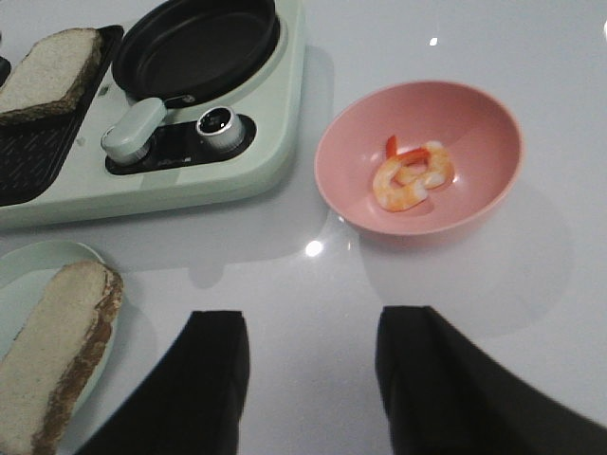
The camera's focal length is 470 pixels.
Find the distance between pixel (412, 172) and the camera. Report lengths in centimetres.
approximately 34.7 centimetres
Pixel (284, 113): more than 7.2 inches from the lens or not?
yes
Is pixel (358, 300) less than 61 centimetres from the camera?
yes
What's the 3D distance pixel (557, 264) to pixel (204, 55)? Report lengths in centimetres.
approximately 34.5 centimetres
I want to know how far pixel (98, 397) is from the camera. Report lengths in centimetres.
approximately 33.7 centimetres
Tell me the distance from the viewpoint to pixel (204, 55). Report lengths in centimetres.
approximately 44.4 centimetres
